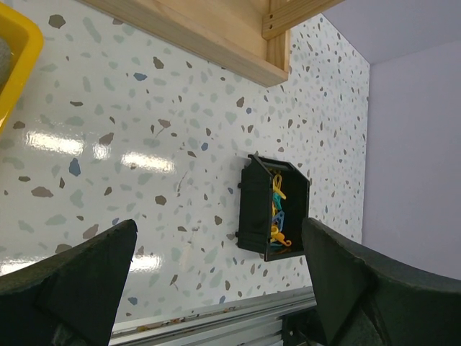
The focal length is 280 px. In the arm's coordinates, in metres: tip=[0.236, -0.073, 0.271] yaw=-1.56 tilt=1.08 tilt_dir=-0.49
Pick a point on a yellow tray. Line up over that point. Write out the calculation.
Yellow tray: at (21, 34)
Where the gripper would land: (82, 201)
Gap right in the image ≈ -0.070 m
Gap up in the image ≈ 0.160 m
Image right, in the arm's axes = (cos(yaw), sin(yaw)) = (cos(-1.56), sin(-1.56)) = (0.011, -1.000)
Image up, in the arm's axes = (-sin(yaw), cos(yaw)) = (1.000, 0.011)
Move = gap right × image right + gap up × image up = -0.070 × (0.011, -1.000) + 0.160 × (1.000, 0.011) = (0.159, 0.072) m
New position = tip + move = (0.236, -0.073) + (0.159, 0.072) = (0.395, -0.001) m
Length of the move = √(0.159² + 0.072²) = 0.175 m
Lined up already (within 0.02 m)? 0.175 ≥ 0.02, so no
